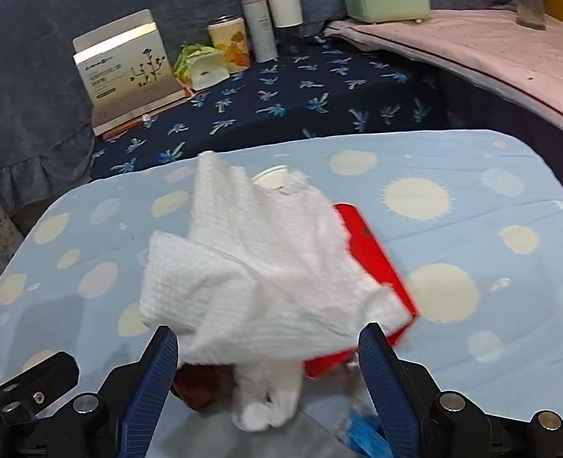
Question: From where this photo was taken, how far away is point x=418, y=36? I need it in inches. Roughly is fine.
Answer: Its depth is about 23 inches.

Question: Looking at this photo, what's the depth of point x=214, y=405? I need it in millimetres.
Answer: It's about 194 millimetres away.

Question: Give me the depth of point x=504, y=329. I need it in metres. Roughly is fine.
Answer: Maybe 0.20 metres.

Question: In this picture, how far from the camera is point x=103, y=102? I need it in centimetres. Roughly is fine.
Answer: 74 centimetres, roughly.

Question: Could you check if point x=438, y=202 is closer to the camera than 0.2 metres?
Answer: no

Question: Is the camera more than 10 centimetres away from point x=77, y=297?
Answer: yes

